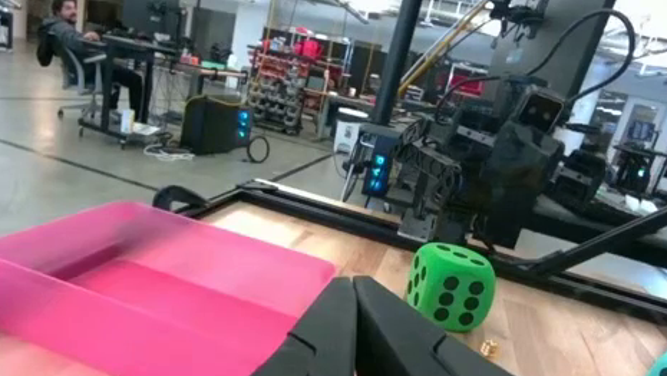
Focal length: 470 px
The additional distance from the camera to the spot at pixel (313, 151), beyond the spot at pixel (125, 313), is 4.64 m.
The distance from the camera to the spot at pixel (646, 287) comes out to 0.81 m.
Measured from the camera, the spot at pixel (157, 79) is 4.73 m away.
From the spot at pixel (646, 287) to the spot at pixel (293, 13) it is 4.76 m.
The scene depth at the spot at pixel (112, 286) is 0.45 m.
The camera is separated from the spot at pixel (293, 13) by 5.01 m.
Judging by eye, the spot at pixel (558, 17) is 0.86 m from the camera.
